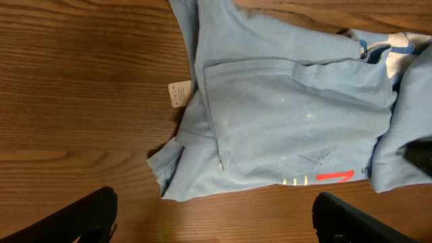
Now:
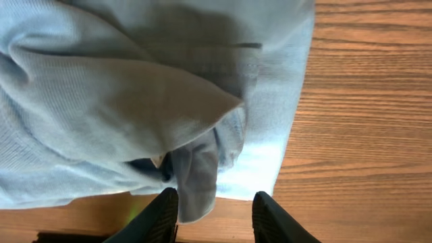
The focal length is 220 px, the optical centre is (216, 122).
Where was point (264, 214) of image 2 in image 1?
on the gripper
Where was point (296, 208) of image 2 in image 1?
hidden
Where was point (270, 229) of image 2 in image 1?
on the gripper
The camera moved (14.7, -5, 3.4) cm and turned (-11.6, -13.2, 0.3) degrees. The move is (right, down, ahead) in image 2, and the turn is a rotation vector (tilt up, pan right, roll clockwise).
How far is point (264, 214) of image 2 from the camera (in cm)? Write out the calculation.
Same point in image 1: it moves with the camera, so can't triangulate
Depth ≈ 7.6 cm
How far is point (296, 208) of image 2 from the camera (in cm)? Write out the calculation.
Same point in image 1: hidden, so can't triangulate
Depth ≈ 26.6 cm
